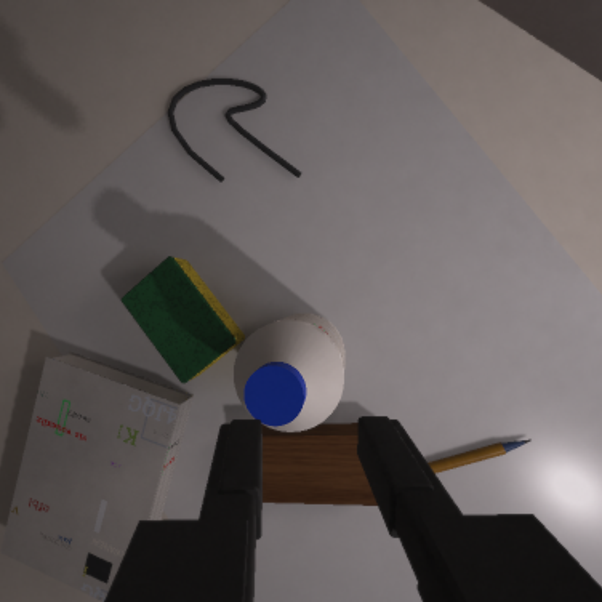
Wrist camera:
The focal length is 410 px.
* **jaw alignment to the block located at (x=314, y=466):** Right by 2 centimeters / down by 12 centimeters.
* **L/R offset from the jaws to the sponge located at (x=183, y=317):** Left by 8 centimeters.
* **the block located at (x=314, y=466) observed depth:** 33 centimeters.
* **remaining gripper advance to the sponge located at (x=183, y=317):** 21 centimeters.
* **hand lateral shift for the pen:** Right by 15 centimeters.
